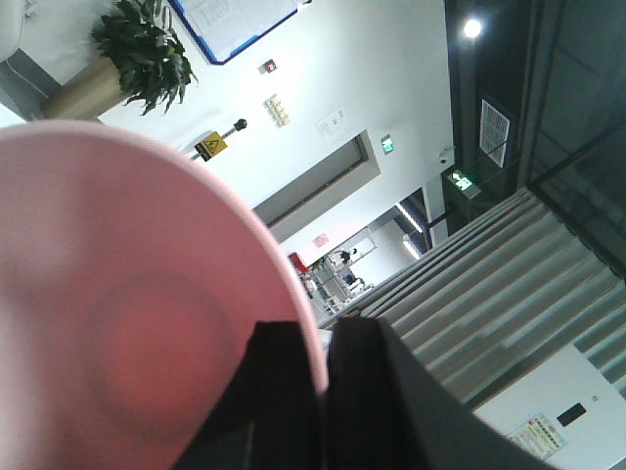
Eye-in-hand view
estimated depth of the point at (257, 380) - 88 millimeters.
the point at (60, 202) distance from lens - 138 millimeters.
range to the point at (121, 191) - 138 millimeters.
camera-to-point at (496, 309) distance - 3182 millimeters.
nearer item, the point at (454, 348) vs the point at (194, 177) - The point at (194, 177).
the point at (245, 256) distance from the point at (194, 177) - 32 millimeters.
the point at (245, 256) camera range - 141 millimeters.
